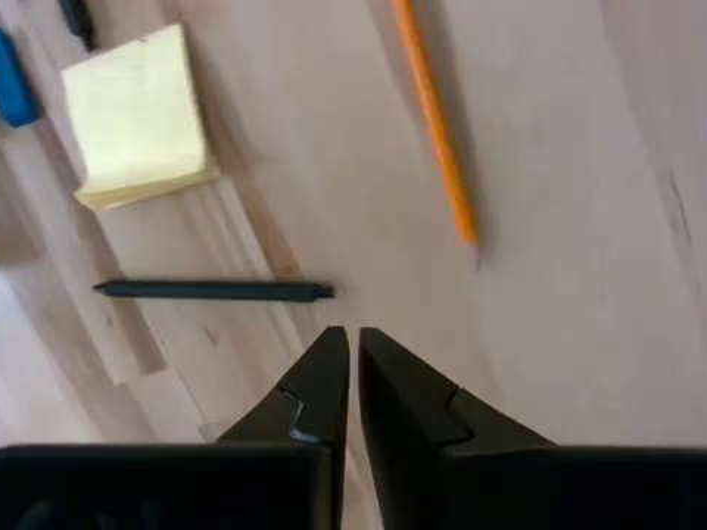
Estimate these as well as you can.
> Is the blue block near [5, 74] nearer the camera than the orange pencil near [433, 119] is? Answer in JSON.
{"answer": false}
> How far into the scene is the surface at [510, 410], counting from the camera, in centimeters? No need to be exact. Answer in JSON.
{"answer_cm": 24}
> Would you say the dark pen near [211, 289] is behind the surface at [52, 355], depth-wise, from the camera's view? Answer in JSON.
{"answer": false}
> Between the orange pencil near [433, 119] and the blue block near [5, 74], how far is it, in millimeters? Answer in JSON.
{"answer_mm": 232}
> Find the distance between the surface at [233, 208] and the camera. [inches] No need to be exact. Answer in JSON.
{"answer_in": 10}
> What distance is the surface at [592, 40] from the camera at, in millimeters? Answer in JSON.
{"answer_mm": 197}
